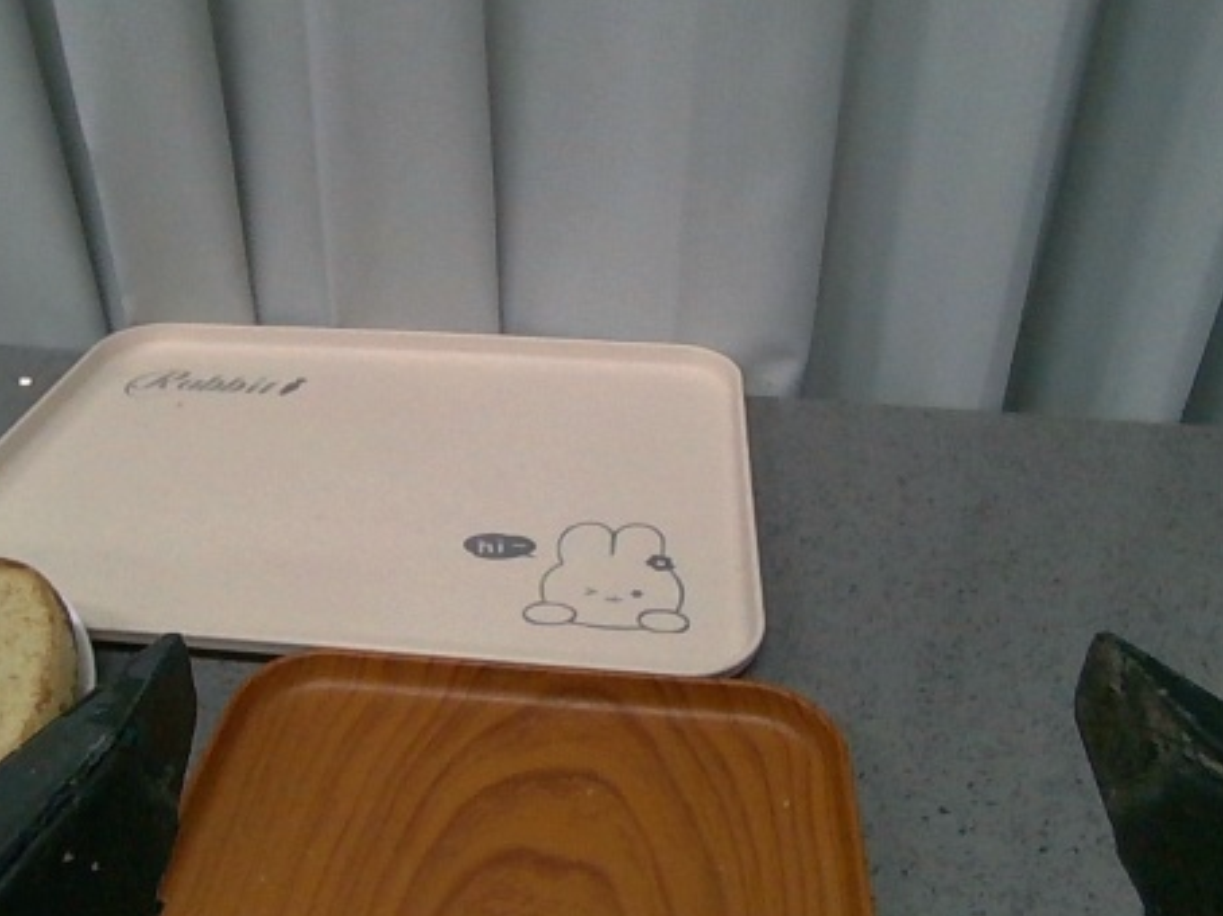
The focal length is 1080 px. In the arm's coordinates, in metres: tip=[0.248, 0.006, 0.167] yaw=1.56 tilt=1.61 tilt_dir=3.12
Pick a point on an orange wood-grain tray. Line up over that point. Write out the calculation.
Orange wood-grain tray: pixel (437, 852)
Spot straight below the gripper: below the picture
Error right in the picture ≈ -0.044 m
Error up in the picture ≈ 0.167 m
Picture right, in the arm's axes = (cos(yaw), sin(yaw)) = (cos(1.56), sin(1.56)) = (0.011, 1.000)
Picture up, in the arm's axes = (-sin(yaw), cos(yaw)) = (-1.000, 0.011)
Move = error right * picture right + error up * picture up = -0.044 * (0.011, 1.000) + 0.167 * (-1.000, 0.011) = (-0.167, -0.042) m
Goal = tip + move = (0.248, 0.006) + (-0.167, -0.042) = (0.081, -0.036) m
Length of the move = sqrt((-0.167)^2 + (-0.042)^2) = 0.172 m
Lined up before the move (within 0.02 m)? 0.172 >= 0.02, so no
